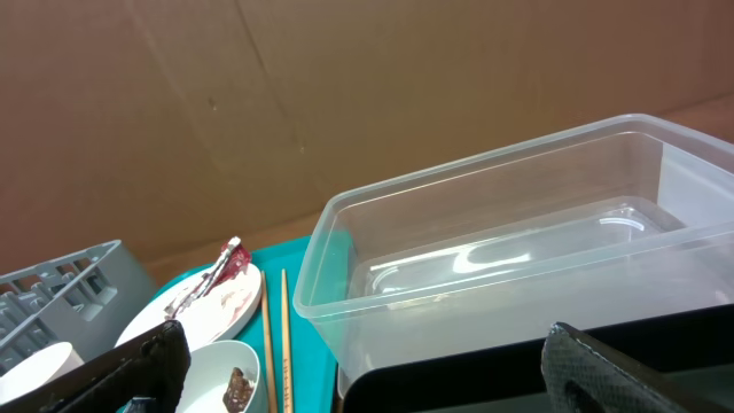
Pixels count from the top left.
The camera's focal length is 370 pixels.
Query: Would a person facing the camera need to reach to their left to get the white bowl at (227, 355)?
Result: No.
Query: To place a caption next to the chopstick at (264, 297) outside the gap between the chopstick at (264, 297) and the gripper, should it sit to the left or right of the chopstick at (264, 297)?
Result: Left.
